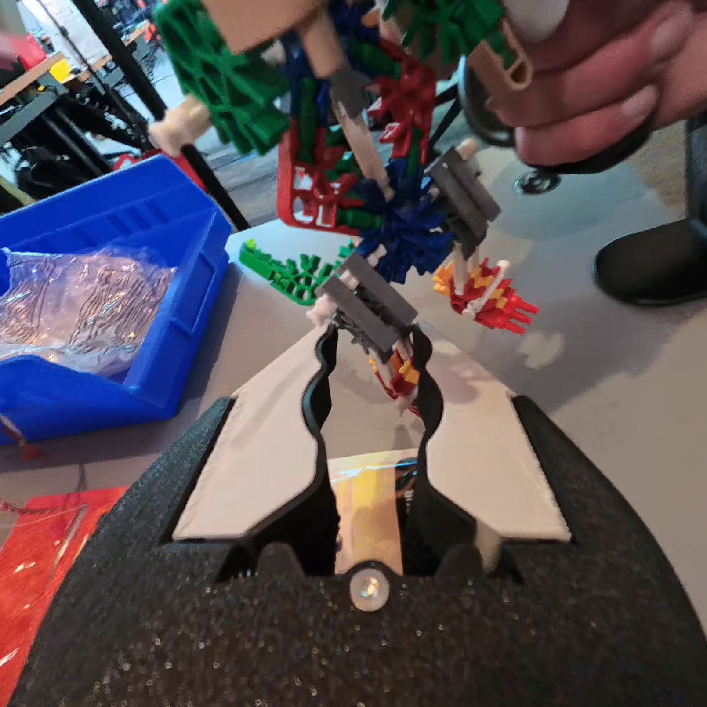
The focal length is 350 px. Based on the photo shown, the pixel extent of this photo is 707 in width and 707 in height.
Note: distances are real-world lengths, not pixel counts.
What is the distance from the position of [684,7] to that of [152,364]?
29.6cm

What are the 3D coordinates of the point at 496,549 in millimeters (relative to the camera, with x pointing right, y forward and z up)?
(25, 60, -35)

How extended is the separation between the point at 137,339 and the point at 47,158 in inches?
118.29

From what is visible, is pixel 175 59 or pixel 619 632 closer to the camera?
pixel 619 632

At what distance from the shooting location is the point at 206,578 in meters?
0.057

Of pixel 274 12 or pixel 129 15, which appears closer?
pixel 274 12

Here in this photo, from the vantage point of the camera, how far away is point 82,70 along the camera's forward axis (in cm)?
226.9

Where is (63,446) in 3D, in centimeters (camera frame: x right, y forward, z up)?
(-23.8, 30.9, -7.8)

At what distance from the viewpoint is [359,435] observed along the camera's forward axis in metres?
0.214

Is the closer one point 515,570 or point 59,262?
point 515,570

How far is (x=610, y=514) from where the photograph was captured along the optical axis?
0.061 metres

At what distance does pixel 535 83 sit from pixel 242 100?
0.364 feet

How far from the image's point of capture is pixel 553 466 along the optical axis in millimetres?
71

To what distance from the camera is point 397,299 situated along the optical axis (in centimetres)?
11.3

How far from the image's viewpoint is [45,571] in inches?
9.13

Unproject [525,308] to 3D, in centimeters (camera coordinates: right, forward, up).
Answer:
(7.0, 13.9, 1.8)

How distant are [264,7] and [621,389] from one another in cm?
20.5

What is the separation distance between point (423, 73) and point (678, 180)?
5.043 ft

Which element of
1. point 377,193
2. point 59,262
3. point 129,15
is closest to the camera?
point 377,193

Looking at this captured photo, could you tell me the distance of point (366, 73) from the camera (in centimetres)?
8.8

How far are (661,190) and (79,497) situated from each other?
63.35 inches

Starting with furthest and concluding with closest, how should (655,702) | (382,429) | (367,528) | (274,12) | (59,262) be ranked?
(59,262)
(382,429)
(367,528)
(274,12)
(655,702)

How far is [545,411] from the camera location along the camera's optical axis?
0.595 feet
